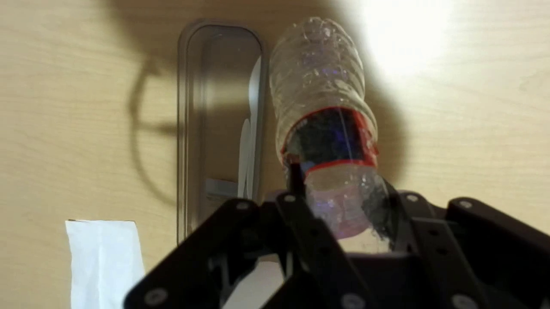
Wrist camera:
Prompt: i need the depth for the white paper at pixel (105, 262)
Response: roughly 0.426 m

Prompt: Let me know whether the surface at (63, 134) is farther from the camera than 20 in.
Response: no

